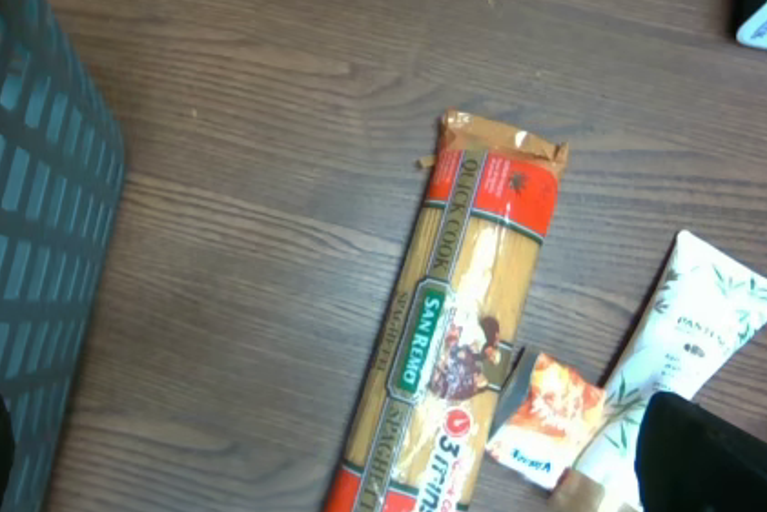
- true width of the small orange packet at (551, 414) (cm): 6
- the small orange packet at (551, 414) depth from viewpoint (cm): 37
